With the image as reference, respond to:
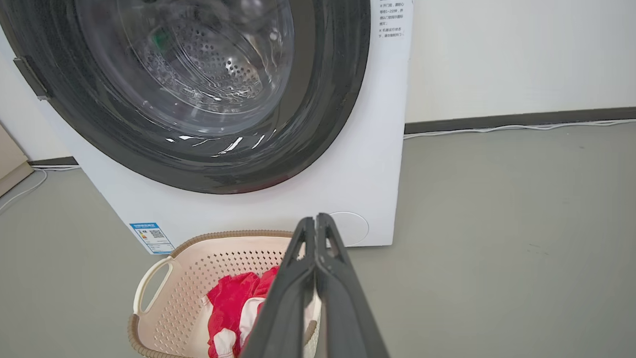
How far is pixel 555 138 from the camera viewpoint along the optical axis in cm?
101.6

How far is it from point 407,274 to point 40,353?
867 mm

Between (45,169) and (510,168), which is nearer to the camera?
(510,168)

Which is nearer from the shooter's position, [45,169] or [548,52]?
[548,52]

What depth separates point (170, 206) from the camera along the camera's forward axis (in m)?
0.59

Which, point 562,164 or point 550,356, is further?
point 562,164

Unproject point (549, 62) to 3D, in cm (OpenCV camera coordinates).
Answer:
(78.2, -39.5, 92.0)

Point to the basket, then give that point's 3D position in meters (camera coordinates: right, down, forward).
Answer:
[190, 265], at (-0.272, 0.184, 0.553)

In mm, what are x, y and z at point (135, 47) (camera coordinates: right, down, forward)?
(-287, -208, 424)

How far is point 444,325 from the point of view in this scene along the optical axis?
510 millimetres

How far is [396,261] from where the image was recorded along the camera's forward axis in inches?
25.39

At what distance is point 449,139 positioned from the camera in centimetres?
107.2

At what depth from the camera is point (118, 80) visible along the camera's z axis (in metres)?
0.43

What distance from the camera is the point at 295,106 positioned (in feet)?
1.41

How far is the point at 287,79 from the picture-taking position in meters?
0.42

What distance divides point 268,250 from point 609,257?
78.6cm

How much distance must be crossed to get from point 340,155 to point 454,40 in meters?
0.69

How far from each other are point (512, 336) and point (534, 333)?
1.72 inches
